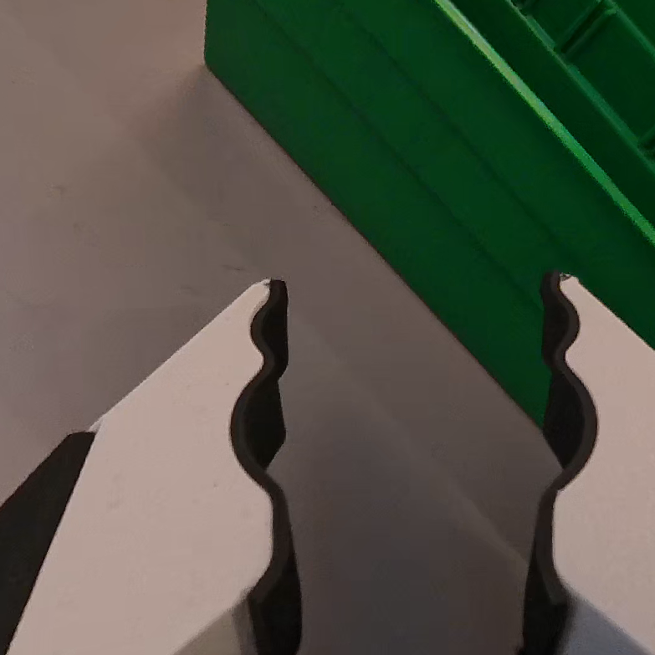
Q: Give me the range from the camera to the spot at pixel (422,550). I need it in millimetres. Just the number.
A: 216
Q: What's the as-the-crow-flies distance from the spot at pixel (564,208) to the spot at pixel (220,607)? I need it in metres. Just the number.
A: 0.133
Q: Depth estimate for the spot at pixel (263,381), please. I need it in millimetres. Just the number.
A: 104
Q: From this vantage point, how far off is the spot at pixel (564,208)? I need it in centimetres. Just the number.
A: 16.5
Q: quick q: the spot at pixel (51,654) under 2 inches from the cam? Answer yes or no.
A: No.
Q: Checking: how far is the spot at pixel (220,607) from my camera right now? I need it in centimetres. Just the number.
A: 6.9
